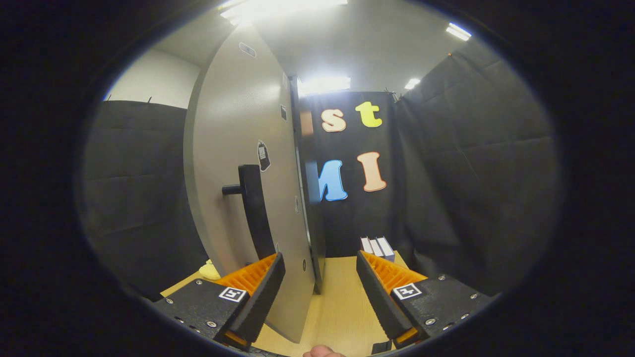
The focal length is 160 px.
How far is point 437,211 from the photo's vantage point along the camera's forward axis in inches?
31.33

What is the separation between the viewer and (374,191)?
1061 millimetres

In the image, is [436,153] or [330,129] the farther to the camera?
[330,129]

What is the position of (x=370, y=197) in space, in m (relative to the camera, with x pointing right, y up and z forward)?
(0.332, -0.098, 1.063)

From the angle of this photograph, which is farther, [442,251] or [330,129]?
[330,129]

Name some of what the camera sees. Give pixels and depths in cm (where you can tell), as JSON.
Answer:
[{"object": "small pale box", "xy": [378, 247], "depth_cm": 51.2}, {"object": "table", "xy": [337, 298]}]

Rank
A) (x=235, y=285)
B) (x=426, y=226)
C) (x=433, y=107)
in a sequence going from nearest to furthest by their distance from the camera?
(x=235, y=285) → (x=433, y=107) → (x=426, y=226)

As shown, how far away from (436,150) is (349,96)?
82.8cm

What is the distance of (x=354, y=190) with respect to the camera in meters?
1.083

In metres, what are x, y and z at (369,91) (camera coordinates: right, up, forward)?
(0.401, 0.899, 1.116)

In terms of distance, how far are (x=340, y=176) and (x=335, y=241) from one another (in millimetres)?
528

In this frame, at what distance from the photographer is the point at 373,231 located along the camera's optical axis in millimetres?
1045

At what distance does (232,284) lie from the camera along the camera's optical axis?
0.078 metres

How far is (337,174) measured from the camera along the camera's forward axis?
3.629ft

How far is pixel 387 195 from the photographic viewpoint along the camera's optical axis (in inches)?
41.18

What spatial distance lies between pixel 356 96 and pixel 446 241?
4.457ft

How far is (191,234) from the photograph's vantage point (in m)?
0.882

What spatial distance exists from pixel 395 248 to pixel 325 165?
86.3 centimetres
